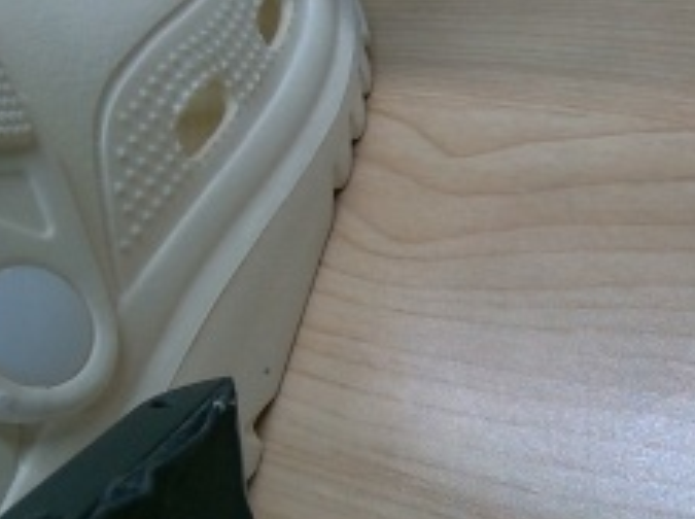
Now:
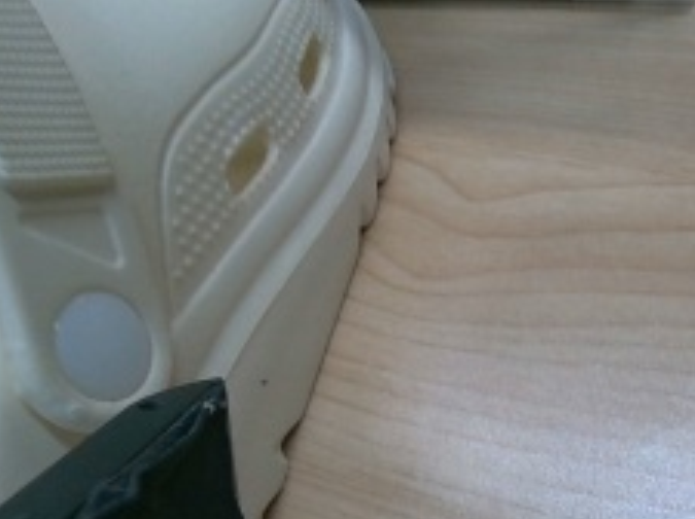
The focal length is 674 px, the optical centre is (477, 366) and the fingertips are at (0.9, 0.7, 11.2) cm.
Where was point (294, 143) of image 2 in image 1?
[255, 98]
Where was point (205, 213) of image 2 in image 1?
[154, 176]
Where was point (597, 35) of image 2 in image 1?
out of view
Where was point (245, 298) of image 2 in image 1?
[204, 268]
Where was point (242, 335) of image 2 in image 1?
[201, 309]
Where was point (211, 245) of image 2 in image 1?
[162, 211]
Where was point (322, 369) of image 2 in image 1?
[296, 343]
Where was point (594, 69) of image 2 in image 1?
[583, 9]
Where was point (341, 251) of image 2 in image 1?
[313, 215]
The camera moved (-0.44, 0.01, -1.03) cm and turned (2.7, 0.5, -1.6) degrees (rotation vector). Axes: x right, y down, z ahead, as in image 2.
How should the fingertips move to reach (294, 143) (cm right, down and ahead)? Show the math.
In image 1: (255, 98)
Lens distortion: small
Without the rotation = (255, 98) rotated by (-2.7, -0.5, 1.6) degrees = (259, 127)
Disparity in x = 259 − 294 = -35 px
Pixels from centre = 259 − 477 = -218 px
Depth = (focal length × move right − pixels from centre × move ahead) / disparity = (674 × (-0.44) − (-218) × (-1.03)) / (-35) = (-296.56 − 224.54) / (-35) = -521.1 / (-35) = 14.9 cm
Right of the camera = (x − centre x) × depth / focal length = (294 − 477) × 14.9 / 674 = -4.0 cm
Down from the camera = (y − centre y) × depth / focal length = (143 − 366) × 14.9 / 674 = -4.9 cm
From the fingertips = (right, down, depth) − fingertips = (-4.0, -4.9, 14.9) − (0.9, 0.7, 11.2) = (-4.9, -5.6, 3.7) cm
Between the fingers? no
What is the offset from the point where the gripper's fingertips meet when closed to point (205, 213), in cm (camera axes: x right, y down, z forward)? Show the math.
In image 1: (154, 176)
Lens distortion: small
Without the rotation = (154, 176) rotated by (-2.7, -0.5, 1.6) degrees = (156, 200)
Disparity in x = 156 − 205 = -49 px
Pixels from centre = 156 − 477 = -321 px
Depth = (focal length × move right − pixels from centre × move ahead) / disparity = (674 × (-0.44) − (-321) × (-1.03)) / (-49) = (-296.56 − 330.63) / (-49) = -627.19 / (-49) = 12.8 cm
Right of the camera = (x − centre x) × depth / focal length = (205 − 477) × 12.8 / 674 = -5.2 cm
Down from the camera = (y − centre y) × depth / focal length = (213 − 366) × 12.8 / 674 = -2.9 cm
From the fingertips = (right, down, depth) − fingertips = (-5.2, -2.9, 12.8) − (0.9, 0.7, 11.2) = (-6.1, -3.6, 1.6) cm
Between the fingers? no
